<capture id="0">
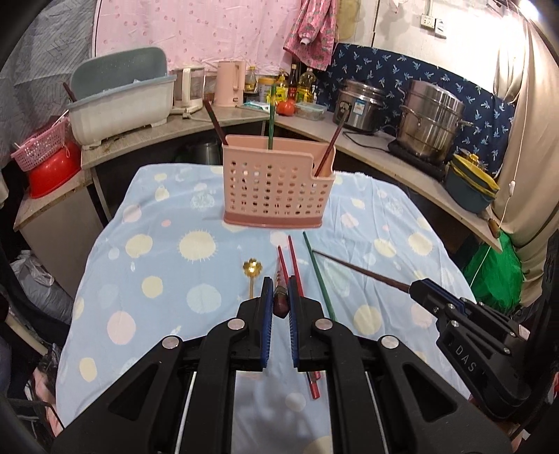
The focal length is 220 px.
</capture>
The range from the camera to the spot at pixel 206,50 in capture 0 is seventy-five centimetres.
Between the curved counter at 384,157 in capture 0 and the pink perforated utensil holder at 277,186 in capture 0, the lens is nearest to the pink perforated utensil holder.
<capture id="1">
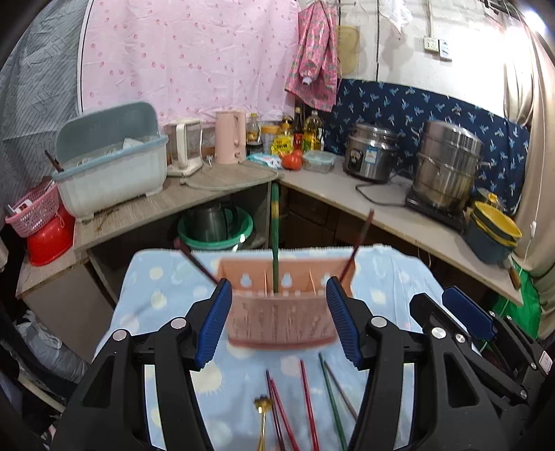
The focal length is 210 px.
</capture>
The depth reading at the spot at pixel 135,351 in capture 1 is six centimetres.
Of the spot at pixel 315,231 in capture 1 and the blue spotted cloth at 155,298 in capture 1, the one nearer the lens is the blue spotted cloth at 155,298 in capture 1.
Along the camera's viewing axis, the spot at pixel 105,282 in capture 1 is fifty-one centimetres out.
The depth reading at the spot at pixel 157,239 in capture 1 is ninety-one centimetres.
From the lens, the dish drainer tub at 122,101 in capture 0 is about forty-five centimetres away.
